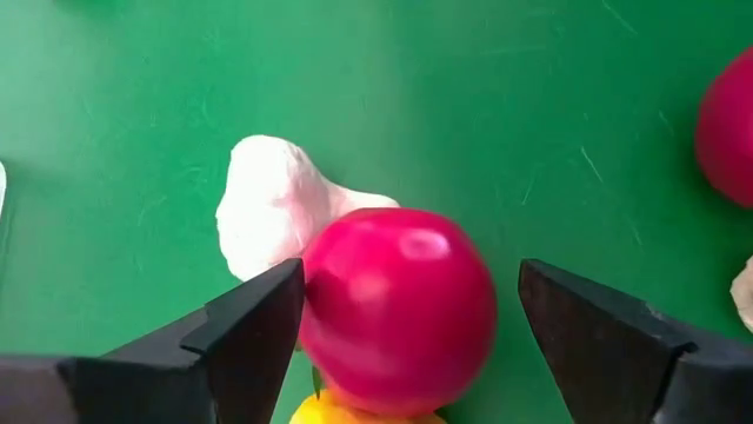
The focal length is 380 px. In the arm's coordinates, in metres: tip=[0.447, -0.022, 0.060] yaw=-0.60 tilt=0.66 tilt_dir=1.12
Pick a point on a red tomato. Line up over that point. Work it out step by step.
Red tomato: pixel (398, 324)
Spot straight below the gripper: (415, 282)
Gap right in the picture ≈ -0.006 m
Gap up in the picture ≈ -0.011 m
Picture right, in the arm's axes = (cos(yaw), sin(yaw)) = (cos(-0.60), sin(-0.60)) = (0.825, -0.565)
Picture up, in the arm's axes = (-sin(yaw), cos(yaw)) = (0.565, 0.825)
Move = gap right × picture right + gap up × picture up = -0.006 × (0.825, -0.565) + (-0.011) × (0.565, 0.825) = (-0.011, -0.006) m
New position = tip + move = (0.447, -0.022) + (-0.011, -0.006) = (0.436, -0.028) m
Length of the move = √((-0.011)² + (-0.006)²) = 0.013 m
Lined up before the move (within 0.02 m)? 0.013 < 0.02, so yes
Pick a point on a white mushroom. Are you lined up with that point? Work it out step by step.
White mushroom: pixel (280, 204)
Spot straight below the gripper: (415, 282)
Gap right in the picture ≈ -0.049 m
Gap up in the picture ≈ 0.032 m
Picture right, in the arm's axes = (cos(yaw), sin(yaw)) = (cos(-0.60), sin(-0.60)) = (0.825, -0.565)
Picture up, in the arm's axes = (-sin(yaw), cos(yaw)) = (0.565, 0.825)
Move = gap right × picture right + gap up × picture up = -0.049 × (0.825, -0.565) + 0.032 × (0.565, 0.825) = (-0.022, 0.054) m
New position = tip + move = (0.447, -0.022) + (-0.022, 0.054) = (0.425, 0.032) m
Length of the move = √((-0.022)² + 0.054²) = 0.058 m
Lined up (within 0.02 m)? 0.058 ≥ 0.02, so no
